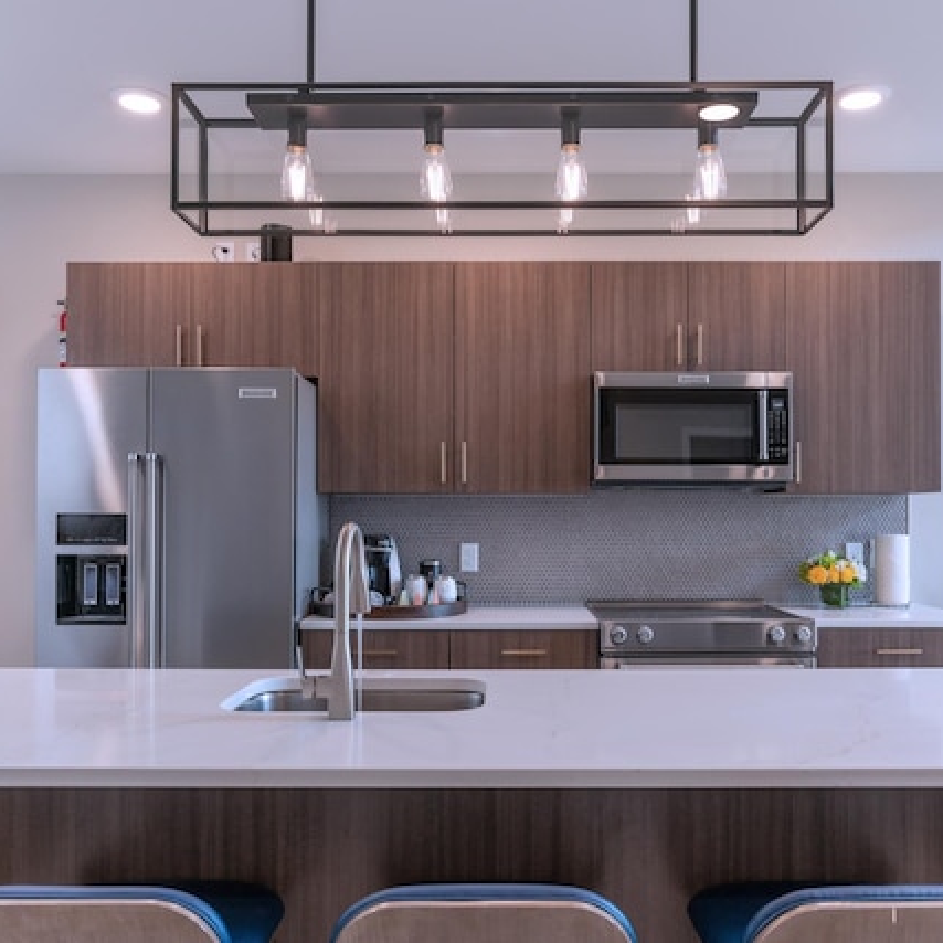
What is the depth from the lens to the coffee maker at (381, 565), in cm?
354.9
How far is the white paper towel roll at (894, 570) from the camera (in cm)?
359.0
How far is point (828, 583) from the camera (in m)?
3.568
